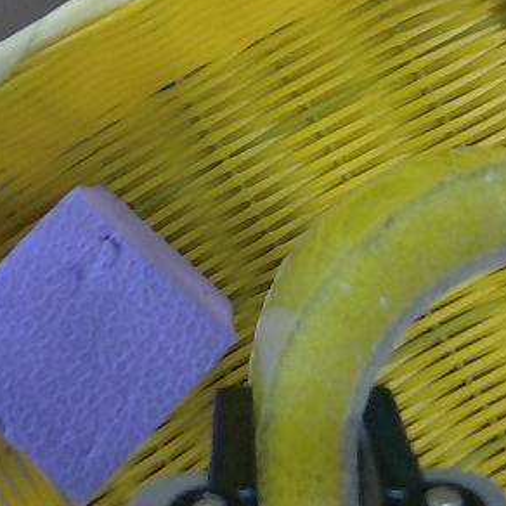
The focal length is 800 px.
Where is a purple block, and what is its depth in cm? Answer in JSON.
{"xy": [78, 345], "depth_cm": 20.8}
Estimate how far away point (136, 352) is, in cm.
20.8
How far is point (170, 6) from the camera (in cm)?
22.1
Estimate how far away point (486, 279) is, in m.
0.267
